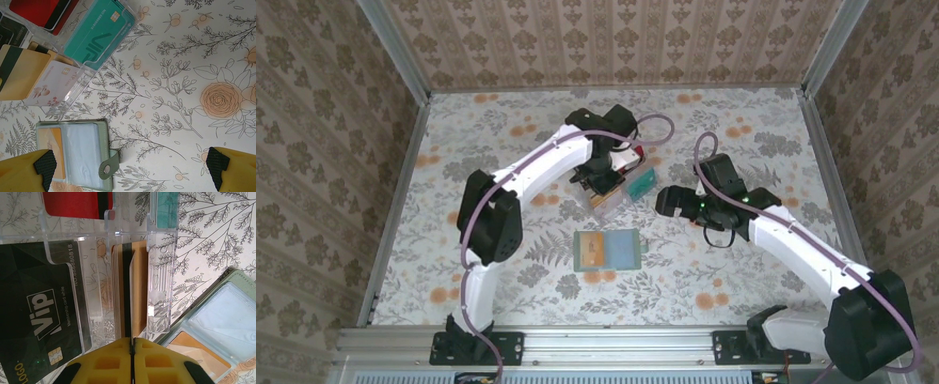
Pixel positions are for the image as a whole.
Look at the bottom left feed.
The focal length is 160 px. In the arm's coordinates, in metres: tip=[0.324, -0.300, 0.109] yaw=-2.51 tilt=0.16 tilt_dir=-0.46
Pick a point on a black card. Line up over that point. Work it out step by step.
Black card: pixel (36, 312)
Going straight down, the gripper lands at: (133, 329)
Offset right in the image ≈ -0.056 m
Offset up in the image ≈ 0.022 m
Image right, in the arm's axes = (cos(yaw), sin(yaw)) = (cos(-2.51), sin(-2.51)) = (-0.807, -0.590)
Image up, in the arm's axes = (-sin(yaw), cos(yaw)) = (0.590, -0.807)
Move = offset right × image right + offset up × image up = -0.056 × (-0.807, -0.590) + 0.022 × (0.590, -0.807) = (0.058, 0.015) m
Target = tip + move = (0.324, -0.300) + (0.058, 0.015) = (0.382, -0.285) m
Length of the move = √(0.058² + 0.015²) = 0.060 m
Lined up before the move (within 0.02 m)? 0.060 ≥ 0.02, so no
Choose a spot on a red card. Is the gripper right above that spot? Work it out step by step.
Red card: pixel (72, 203)
Going straight down, the gripper lands at: (133, 329)
Offset right in the image ≈ -0.031 m
Offset up in the image ≈ 0.080 m
Image right, in the arm's axes = (cos(yaw), sin(yaw)) = (cos(-2.51), sin(-2.51)) = (-0.807, -0.590)
Image up, in the arm's axes = (-sin(yaw), cos(yaw)) = (0.590, -0.807)
Move = offset right × image right + offset up × image up = -0.031 × (-0.807, -0.590) + 0.080 × (0.590, -0.807) = (0.072, -0.046) m
Target = tip + move = (0.324, -0.300) + (0.072, -0.046) = (0.396, -0.346) m
Length of the move = √(0.072² + (-0.046)²) = 0.085 m
Lined up (within 0.02 m)? 0.085 ≥ 0.02, so no
